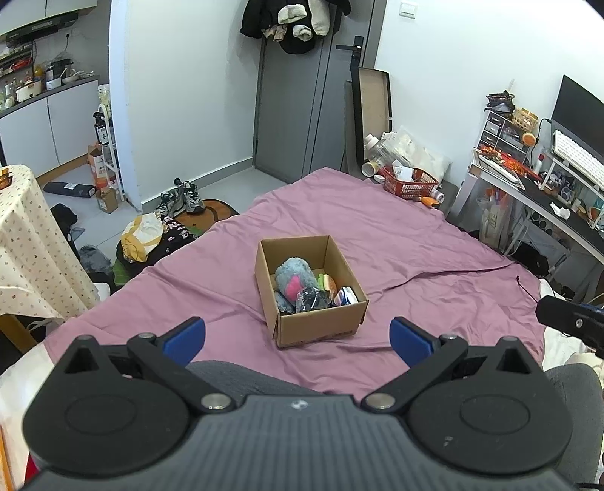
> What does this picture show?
A two-jawed gripper is held over a bed with a box of assorted items on it, in a cluttered room.
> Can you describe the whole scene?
A bed with a pinkish-purple sheet fills the middle of a small room, with a box of mixed items and a red basket on it. A desk with a monitor and a white keyboard stands on the right, and a table with a patterned cloth is on the left. Behind the bed are a grey door with clothes hanging on it, shoes on the floor and a kitchen area.
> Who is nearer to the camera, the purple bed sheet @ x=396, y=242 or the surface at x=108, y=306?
surface at x=108, y=306
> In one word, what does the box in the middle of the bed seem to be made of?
Cardboard
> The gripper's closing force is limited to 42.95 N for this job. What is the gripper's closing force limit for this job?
The closing force limit is 42.95 N.
